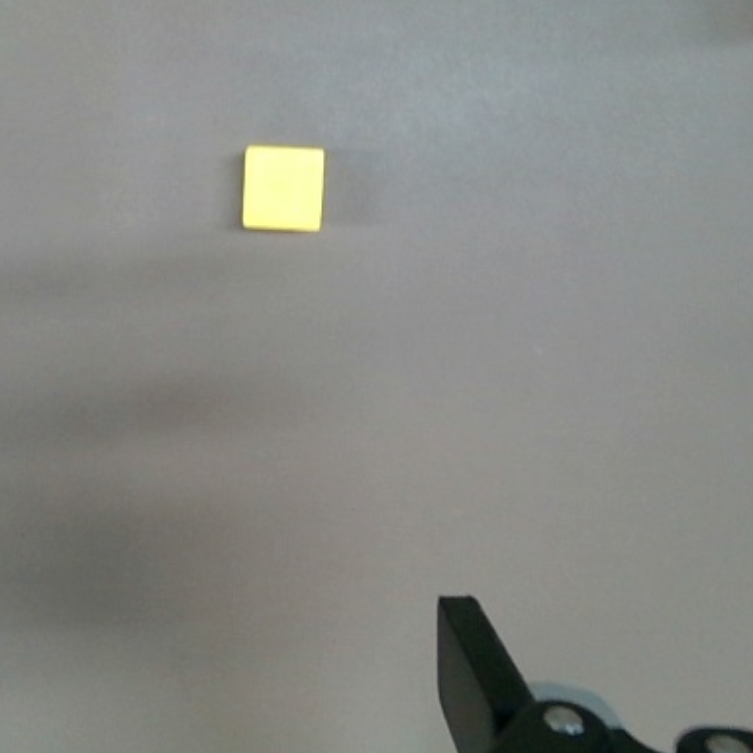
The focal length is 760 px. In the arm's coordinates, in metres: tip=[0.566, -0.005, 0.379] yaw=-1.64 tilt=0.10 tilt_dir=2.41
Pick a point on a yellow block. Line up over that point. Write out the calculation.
Yellow block: pixel (285, 177)
Where the gripper would land: (279, 314)
Gap right in the picture ≈ 0.005 m
Gap up in the picture ≈ 0.095 m
Picture right, in the arm's axes = (cos(yaw), sin(yaw)) = (cos(-1.64), sin(-1.64)) = (-0.069, -0.998)
Picture up, in the arm's axes = (-sin(yaw), cos(yaw)) = (0.998, -0.069)
Move = gap right · picture right + gap up · picture up = 0.005 · (-0.069, -0.998) + 0.095 · (0.998, -0.069) = (0.094, -0.012) m
Target = tip + move = (0.566, -0.005) + (0.094, -0.012) = (0.660, -0.017) m
Distance to move = √(0.094² + (-0.012)²) = 0.095 m
Lined up to begin with (within 0.02 m)? 0.095 ≥ 0.02, so no
